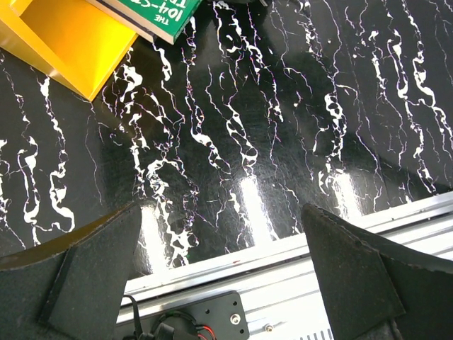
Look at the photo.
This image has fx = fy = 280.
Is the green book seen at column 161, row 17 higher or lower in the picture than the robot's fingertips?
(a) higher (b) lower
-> a
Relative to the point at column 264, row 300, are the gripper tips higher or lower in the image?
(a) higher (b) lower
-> a
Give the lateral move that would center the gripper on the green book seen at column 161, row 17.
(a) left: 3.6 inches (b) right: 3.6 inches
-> a
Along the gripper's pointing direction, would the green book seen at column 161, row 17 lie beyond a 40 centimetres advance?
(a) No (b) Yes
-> a
